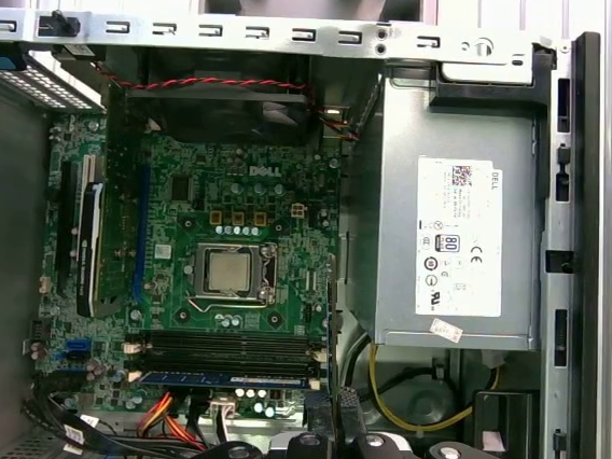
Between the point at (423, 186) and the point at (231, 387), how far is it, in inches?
Around 8.9 in.
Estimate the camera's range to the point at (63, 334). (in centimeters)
I'd estimate 34.4 cm.
